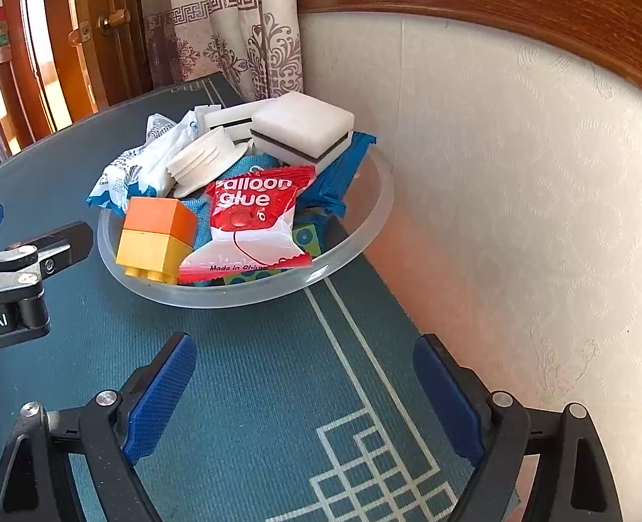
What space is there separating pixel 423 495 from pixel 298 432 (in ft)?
0.235

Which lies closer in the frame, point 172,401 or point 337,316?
point 172,401

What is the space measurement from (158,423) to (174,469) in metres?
0.070

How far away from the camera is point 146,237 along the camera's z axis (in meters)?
0.135

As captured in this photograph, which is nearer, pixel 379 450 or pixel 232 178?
pixel 379 450

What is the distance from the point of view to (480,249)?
164 millimetres

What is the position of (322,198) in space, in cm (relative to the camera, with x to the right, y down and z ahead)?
(0.1, -3.7, 17.7)

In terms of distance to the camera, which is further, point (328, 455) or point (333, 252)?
point (333, 252)

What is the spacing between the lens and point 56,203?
259 millimetres

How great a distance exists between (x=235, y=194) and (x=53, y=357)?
0.572 feet

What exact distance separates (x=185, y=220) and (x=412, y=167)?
15.5 cm

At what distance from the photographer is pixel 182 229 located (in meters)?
0.149

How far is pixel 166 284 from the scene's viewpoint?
0.142 meters

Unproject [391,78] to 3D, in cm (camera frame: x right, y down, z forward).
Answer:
(5.2, -12.9, 18.3)

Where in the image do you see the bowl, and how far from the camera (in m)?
(366,233), 0.171 m

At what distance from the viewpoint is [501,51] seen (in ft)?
0.316

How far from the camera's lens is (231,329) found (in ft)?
0.548

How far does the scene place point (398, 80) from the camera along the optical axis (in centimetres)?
17.7
